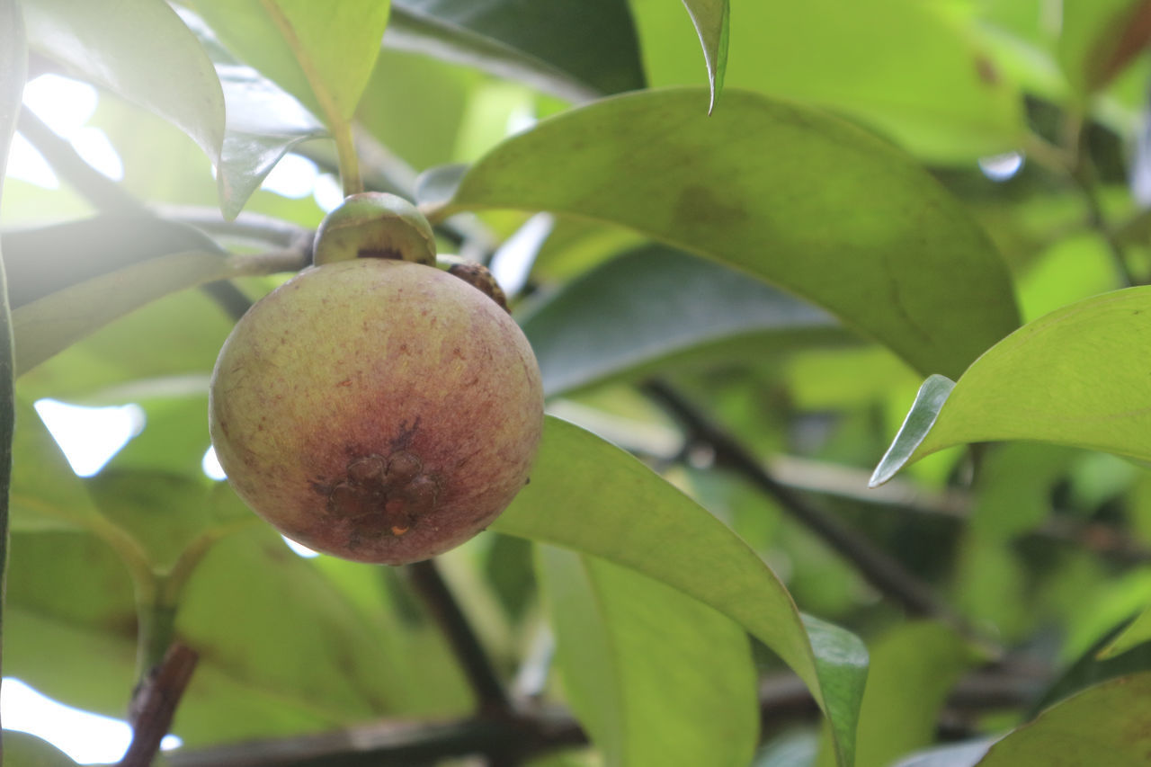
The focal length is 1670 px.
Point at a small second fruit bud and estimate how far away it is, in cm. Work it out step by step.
Pixel: (375, 230)
Edges: (316, 230), (434, 234)
Span in pixels = √((434 - 316)² + (234 - 230)²) = 118 px
Physical span ≈ 2.0 cm
Depth = focal length · physical span / span in pixels = 1670 · 2.0 / 118 = 28.3 cm
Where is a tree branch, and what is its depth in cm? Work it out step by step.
Pixel: (567, 733)
Edges: (173, 760), (1044, 677)
Span in pixels = √((1044 - 173)² + (760 - 677)²) = 875 px
Physical span ≈ 23.0 cm
Depth = focal length · physical span / span in pixels = 1670 · 23.0 / 875 = 43.9 cm
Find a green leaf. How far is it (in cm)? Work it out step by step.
Pixel: (771, 209)
Edges: (500, 146), (1011, 288)
Span in pixels = √((1011 - 500)² + (288 - 146)²) = 530 px
Physical span ≈ 10.4 cm
Depth = focal length · physical span / span in pixels = 1670 · 10.4 / 530 = 32.8 cm
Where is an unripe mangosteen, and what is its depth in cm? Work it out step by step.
Pixel: (377, 410)
Edges: (210, 398), (542, 422)
Span in pixels = √((542 - 210)² + (422 - 398)²) = 333 px
Physical span ≈ 5.3 cm
Depth = focal length · physical span / span in pixels = 1670 · 5.3 / 333 = 26.6 cm
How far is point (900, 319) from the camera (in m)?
0.33
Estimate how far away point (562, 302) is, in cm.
44.8
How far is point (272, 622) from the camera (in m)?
0.43
